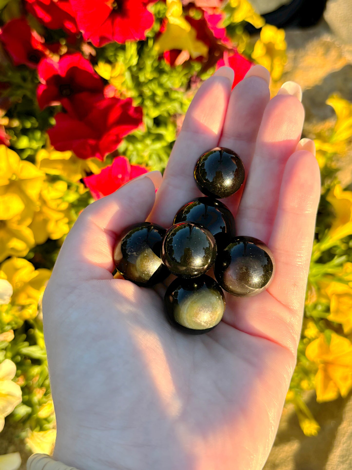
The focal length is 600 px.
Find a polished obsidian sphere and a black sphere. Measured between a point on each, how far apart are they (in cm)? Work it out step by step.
Polished obsidian sphere: at (141, 255), depth ≈ 21.0 cm
Black sphere: at (245, 267), depth ≈ 20.7 cm
Difference in the image plane ≈ 3.6 cm
Depth difference = 21.0 - 20.7 = 0.3 cm
Straight-line distance = √(difference in the image plane² + depth difference²) = √(3.6² + 0.3²) = 3.6 cm
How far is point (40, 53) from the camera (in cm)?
24.3
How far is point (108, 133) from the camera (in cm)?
22.6
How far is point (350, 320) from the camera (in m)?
0.244
